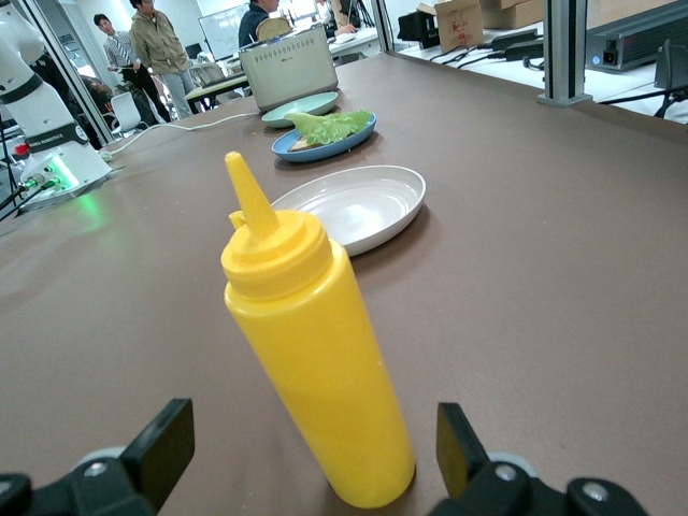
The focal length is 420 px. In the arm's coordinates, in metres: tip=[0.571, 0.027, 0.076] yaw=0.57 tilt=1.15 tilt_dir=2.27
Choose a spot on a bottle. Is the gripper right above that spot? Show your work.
Bottle: at (313, 356)
Where the gripper would land: (319, 411)
Gap right in the picture ≈ 0.008 m
Gap up in the picture ≈ -0.001 m
Picture right, in the arm's axes = (cos(yaw), sin(yaw)) = (cos(0.57), sin(0.57)) = (0.842, 0.540)
Picture up, in the arm's axes = (-sin(yaw), cos(yaw)) = (-0.540, 0.842)
Move = gap right × picture right + gap up × picture up = 0.008 × (0.842, 0.540) + (-0.001) × (-0.540, 0.842) = (0.007, 0.003) m
Target = tip + move = (0.571, 0.027) + (0.007, 0.003) = (0.578, 0.030) m
Length of the move = √(0.007² + 0.003²) = 0.008 m
Lined up (within 0.02 m)? 0.008 < 0.02, so yes
